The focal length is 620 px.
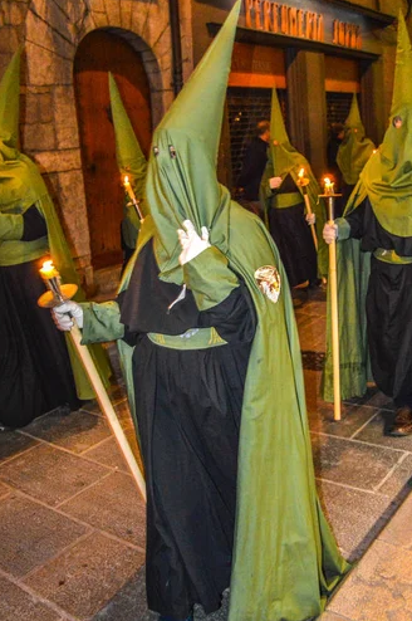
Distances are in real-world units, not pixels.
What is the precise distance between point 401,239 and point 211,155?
251 cm

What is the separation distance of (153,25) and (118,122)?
118 inches

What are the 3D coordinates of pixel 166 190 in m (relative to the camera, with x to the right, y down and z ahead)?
(-0.15, -0.47, 2.38)

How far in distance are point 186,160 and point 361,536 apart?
7.63 ft

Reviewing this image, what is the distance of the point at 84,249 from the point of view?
7956 millimetres

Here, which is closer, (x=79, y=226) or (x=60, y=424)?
(x=60, y=424)

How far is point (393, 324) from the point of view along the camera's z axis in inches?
183

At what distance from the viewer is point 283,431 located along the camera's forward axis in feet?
8.51

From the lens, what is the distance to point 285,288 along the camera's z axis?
271cm

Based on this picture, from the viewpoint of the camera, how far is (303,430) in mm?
2713

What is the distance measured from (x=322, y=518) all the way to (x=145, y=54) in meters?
7.55

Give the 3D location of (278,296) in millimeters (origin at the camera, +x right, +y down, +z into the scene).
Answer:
(297, -60, 2535)

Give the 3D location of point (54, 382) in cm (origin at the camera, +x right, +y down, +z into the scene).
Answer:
(-129, 61, 527)

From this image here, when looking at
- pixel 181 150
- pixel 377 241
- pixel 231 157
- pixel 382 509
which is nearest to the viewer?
pixel 181 150

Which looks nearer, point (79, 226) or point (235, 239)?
point (235, 239)

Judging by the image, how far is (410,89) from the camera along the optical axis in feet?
13.9

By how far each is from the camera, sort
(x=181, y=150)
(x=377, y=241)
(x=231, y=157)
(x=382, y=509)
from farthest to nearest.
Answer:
(x=231, y=157) > (x=377, y=241) > (x=382, y=509) > (x=181, y=150)

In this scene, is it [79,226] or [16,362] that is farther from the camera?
[79,226]

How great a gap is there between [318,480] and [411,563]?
101 cm

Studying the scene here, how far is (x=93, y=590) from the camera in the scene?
126 inches

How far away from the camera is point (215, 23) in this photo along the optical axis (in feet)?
31.2

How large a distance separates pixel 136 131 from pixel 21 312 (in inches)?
181

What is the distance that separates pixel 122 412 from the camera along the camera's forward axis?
17.3 feet
